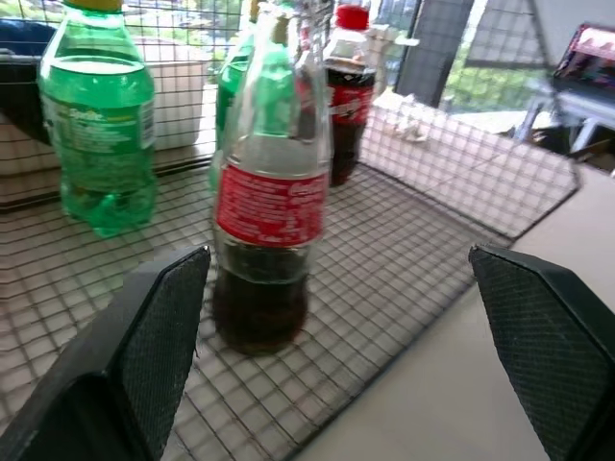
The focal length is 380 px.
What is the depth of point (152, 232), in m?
0.278
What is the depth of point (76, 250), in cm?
25.1
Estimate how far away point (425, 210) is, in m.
0.370
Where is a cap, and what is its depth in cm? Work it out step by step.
Location: (351, 16)
Endpoints: (336, 17), (368, 17)
Size in the image = 368 - 336 = 32 px
Real size: about 2.6 cm
Distance = focal length * real size / size in the image = 380 * 2.6 / 32 = 30.9 cm
